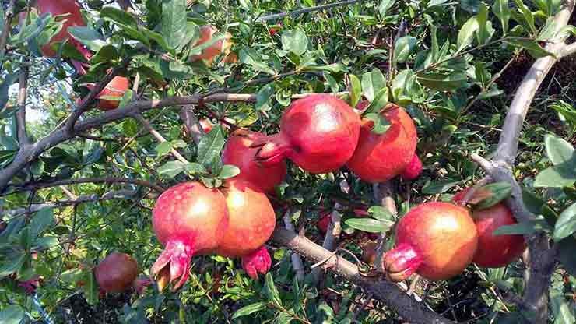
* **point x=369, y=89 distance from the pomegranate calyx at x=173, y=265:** 25cm
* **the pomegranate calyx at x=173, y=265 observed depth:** 70cm
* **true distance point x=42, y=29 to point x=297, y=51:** 25cm
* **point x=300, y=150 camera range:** 74cm
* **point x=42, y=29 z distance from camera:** 76cm
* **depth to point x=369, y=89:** 76cm
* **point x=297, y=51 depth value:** 77cm
